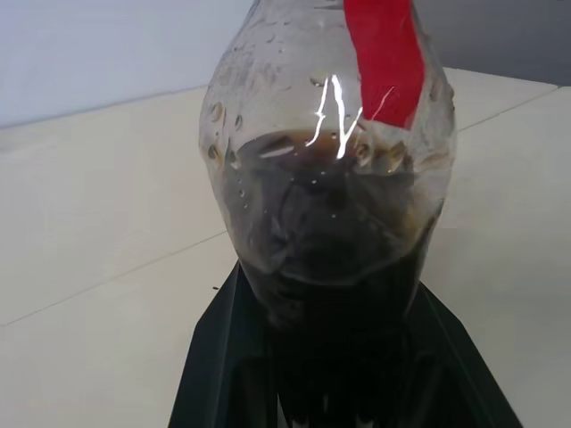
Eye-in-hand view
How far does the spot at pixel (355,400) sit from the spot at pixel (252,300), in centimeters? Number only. 2.7
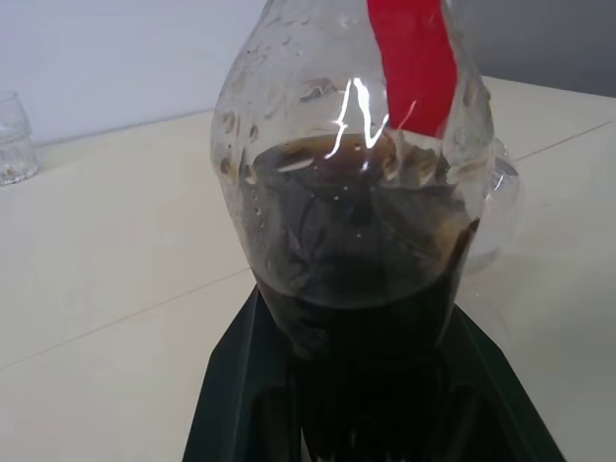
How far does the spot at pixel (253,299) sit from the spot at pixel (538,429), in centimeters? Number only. 5.1
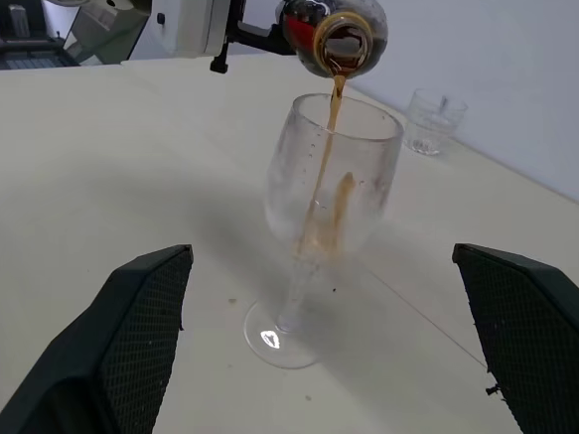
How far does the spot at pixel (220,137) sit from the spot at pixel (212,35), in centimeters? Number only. 31.7
